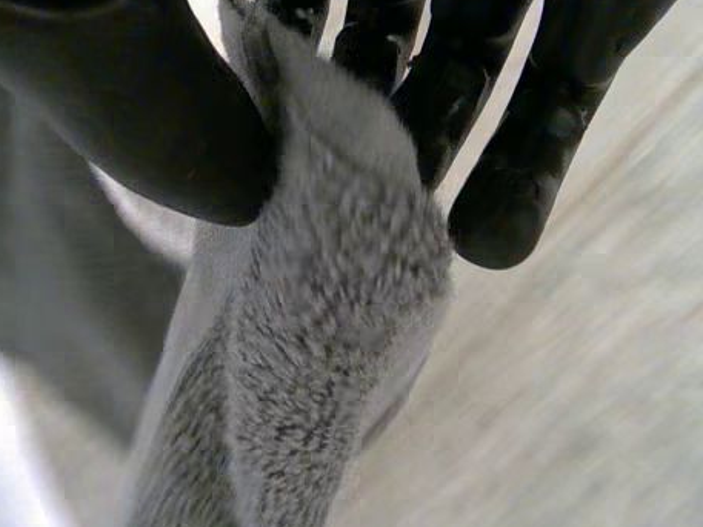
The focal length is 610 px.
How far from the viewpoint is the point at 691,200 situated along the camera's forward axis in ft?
1.924

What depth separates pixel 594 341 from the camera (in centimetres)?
56.2

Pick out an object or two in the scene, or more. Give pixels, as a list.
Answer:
- towel [282, 417]

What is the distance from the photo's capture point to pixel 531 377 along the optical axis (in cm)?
56.8

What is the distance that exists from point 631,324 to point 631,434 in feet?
0.319

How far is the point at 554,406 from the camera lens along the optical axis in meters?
0.549

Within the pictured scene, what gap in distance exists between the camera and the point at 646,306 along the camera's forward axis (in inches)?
22.03

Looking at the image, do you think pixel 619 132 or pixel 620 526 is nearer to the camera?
pixel 620 526

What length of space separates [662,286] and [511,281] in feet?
0.430

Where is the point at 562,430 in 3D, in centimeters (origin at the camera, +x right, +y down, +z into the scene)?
(18.2, 14.6, 53.8)

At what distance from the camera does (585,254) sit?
0.602 m

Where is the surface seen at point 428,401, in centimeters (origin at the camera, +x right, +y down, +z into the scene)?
(7.4, 13.4, 59.3)

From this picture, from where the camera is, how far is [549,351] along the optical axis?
57.3cm

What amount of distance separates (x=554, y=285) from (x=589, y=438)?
0.147 metres

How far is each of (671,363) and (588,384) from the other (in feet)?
0.225

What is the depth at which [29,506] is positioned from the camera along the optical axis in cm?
65.7

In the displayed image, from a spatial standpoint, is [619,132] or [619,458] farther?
[619,132]
